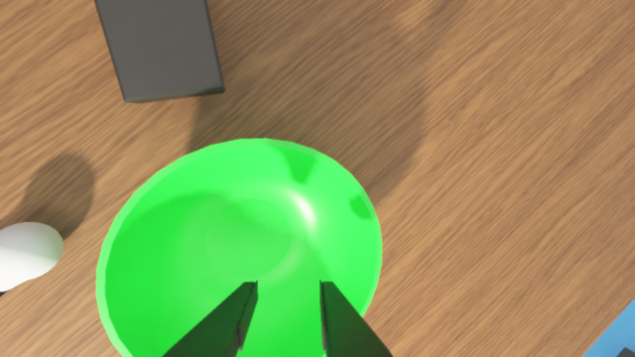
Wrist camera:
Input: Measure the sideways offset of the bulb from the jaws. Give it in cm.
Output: left by 11.6 centimetres
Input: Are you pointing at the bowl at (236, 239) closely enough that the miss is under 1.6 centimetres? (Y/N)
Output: N
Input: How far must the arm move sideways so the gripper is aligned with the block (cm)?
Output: left by 5.4 centimetres
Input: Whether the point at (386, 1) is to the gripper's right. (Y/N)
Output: Y
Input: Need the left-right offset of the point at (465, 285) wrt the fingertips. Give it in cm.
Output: right by 15.1 centimetres
